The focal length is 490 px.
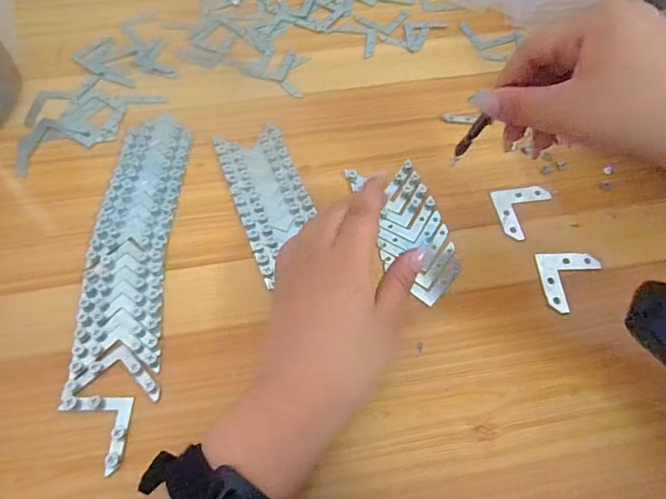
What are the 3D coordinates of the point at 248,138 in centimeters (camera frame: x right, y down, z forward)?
(-6.8, -8.9, 39.1)

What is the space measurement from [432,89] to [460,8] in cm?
12.6

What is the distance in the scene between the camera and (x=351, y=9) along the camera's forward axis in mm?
478

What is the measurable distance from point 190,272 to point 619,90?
0.268 m

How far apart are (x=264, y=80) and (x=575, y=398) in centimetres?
34.2

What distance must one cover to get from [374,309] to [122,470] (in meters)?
0.166

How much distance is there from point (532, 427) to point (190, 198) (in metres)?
0.275

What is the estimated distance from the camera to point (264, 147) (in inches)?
15.20

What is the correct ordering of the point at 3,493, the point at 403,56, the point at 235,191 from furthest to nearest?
the point at 403,56
the point at 235,191
the point at 3,493

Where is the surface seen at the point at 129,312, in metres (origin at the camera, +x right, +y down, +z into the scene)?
(-0.131, 0.041, 0.315)

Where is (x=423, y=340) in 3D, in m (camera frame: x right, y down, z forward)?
(0.058, 0.058, 0.310)

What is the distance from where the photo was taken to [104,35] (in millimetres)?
460

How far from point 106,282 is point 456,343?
0.236 m

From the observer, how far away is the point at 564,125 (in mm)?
241

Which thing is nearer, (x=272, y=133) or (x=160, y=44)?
(x=272, y=133)

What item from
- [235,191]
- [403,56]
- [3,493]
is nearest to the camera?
[3,493]

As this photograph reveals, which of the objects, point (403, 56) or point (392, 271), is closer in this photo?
point (392, 271)

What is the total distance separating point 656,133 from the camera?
215 mm

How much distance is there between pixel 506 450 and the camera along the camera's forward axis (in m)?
0.276

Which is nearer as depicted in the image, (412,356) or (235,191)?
(412,356)

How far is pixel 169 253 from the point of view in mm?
337

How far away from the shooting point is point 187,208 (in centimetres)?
35.8

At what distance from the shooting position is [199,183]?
0.370 metres
